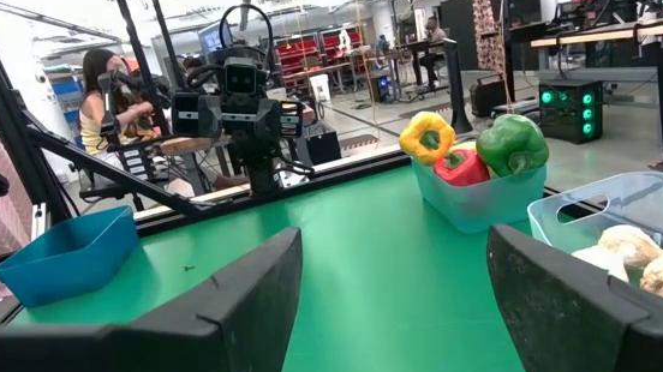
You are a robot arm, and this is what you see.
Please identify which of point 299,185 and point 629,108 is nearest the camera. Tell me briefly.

That's point 299,185.

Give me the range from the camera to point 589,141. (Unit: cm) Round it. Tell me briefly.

319 cm or so.

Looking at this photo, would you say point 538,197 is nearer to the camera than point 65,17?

yes

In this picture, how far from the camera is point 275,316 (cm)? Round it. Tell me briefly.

Close to 8 cm.

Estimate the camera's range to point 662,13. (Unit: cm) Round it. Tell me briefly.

Estimated at 249 cm.

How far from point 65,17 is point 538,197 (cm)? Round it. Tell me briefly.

Roughly 470 cm.

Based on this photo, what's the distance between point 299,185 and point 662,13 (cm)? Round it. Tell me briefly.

Around 313 cm.

